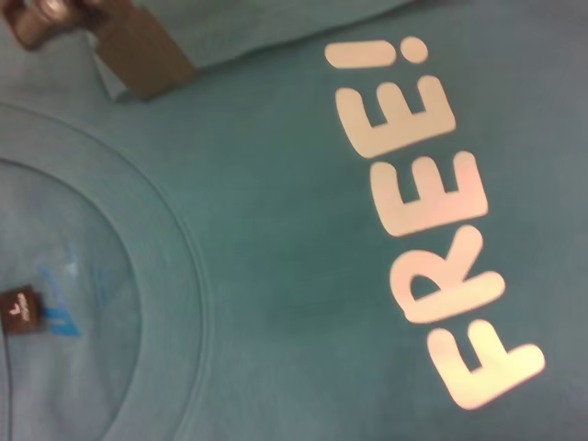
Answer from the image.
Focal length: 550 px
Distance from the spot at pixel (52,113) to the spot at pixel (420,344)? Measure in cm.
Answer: Around 18.7 cm.
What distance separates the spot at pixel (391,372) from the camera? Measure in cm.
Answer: The depth is 23.4 cm.
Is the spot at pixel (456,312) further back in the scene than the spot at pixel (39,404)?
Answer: yep
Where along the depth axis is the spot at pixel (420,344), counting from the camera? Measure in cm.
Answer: Its depth is about 24.0 cm.
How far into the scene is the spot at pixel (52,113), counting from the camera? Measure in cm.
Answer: Looks like 24.3 cm.
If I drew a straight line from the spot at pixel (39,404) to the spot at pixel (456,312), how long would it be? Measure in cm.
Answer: Straight line: 17.3 cm.
